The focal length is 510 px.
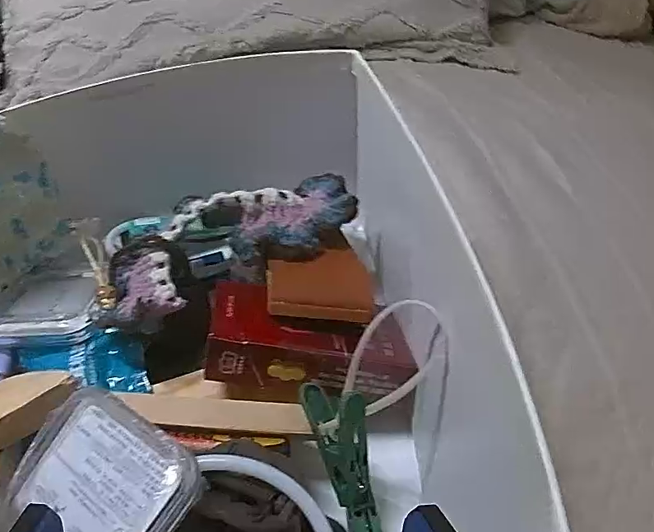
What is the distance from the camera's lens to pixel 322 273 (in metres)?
0.236

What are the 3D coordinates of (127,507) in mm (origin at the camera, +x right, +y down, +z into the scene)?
(-62, 76, 139)

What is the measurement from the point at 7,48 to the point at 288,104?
541 mm

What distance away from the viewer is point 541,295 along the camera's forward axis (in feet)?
1.036

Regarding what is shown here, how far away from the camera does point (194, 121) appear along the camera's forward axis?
11.37 inches

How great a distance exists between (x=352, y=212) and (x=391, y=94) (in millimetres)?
320

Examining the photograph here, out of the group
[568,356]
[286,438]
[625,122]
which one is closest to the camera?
[286,438]

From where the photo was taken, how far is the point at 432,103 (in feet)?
1.704

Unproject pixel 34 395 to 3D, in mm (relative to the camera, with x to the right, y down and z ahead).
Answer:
(-120, 50, 179)

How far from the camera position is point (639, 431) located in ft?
0.792

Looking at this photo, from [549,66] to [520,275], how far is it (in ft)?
1.511

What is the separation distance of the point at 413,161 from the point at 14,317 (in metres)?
0.210

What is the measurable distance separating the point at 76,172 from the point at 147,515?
0.235m

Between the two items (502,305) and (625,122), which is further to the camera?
(625,122)

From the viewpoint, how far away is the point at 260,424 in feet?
0.625

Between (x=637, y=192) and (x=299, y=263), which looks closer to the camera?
(x=299, y=263)

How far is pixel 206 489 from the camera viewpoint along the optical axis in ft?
0.471

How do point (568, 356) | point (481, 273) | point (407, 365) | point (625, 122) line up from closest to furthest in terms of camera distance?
1. point (481, 273)
2. point (407, 365)
3. point (568, 356)
4. point (625, 122)

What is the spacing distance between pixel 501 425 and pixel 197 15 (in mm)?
599

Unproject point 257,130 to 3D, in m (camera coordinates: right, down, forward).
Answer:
(-0.039, -0.082, 0.298)

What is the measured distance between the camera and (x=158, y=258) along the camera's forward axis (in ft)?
0.786

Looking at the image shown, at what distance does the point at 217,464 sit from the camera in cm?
15.8

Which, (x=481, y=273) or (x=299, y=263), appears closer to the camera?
(x=481, y=273)
